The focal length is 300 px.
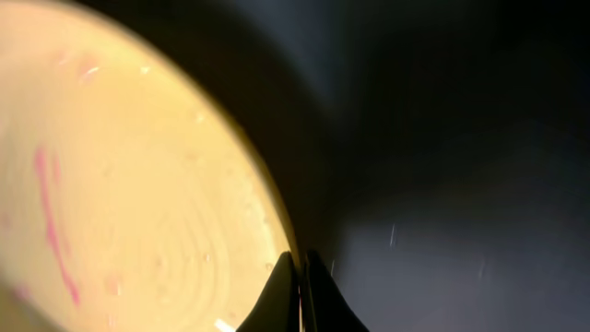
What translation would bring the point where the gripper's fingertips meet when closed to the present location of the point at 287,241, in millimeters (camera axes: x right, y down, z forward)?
(-2, -9, 8)

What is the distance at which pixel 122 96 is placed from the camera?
10.1 centimetres

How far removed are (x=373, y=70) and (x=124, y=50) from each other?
0.080 metres

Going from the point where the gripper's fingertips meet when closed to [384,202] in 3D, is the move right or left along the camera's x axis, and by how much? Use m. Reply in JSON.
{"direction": "right", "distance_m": 0.032}

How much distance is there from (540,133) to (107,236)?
6.00 inches

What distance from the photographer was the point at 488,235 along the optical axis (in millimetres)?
100

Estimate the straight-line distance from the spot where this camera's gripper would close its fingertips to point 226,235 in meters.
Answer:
0.027

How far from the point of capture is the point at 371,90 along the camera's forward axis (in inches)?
3.69

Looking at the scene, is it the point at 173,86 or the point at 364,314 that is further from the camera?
the point at 364,314

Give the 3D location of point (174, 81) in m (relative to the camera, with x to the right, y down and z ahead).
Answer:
(-0.038, -0.027, 0.097)

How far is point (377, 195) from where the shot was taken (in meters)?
0.104

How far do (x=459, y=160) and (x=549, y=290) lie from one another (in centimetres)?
5.6

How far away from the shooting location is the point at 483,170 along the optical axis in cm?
9.4

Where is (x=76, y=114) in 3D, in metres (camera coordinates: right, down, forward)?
(-0.077, -0.018, 0.106)

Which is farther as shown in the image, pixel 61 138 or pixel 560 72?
pixel 61 138

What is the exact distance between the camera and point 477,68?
0.086 m

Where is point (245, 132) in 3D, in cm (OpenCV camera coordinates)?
(-1.6, -1.1, 10.1)

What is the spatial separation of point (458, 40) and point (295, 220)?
77mm

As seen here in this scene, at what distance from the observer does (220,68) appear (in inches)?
3.82

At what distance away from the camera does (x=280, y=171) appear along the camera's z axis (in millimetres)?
105

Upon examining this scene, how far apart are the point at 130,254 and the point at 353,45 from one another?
4.34 inches

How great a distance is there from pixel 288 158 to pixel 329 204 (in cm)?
2.3

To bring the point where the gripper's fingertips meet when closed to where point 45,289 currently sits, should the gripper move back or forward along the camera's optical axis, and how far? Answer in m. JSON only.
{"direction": "forward", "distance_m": 0.035}

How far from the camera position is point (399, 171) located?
10.0cm
